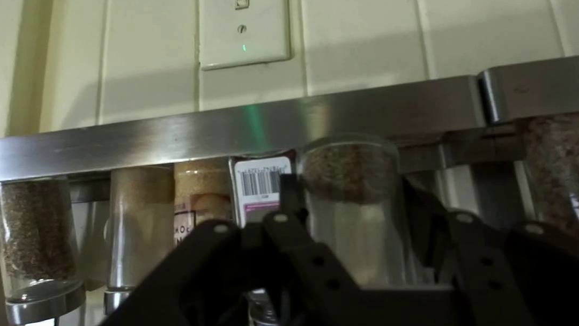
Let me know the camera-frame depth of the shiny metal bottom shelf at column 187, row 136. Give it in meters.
roughly 0.192m
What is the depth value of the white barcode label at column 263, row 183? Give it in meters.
roughly 0.203m
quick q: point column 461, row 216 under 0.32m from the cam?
yes
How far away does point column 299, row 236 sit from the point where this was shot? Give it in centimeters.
roughly 11.4cm
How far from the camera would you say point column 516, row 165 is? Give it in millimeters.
roughly 245mm
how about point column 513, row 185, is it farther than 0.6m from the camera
no
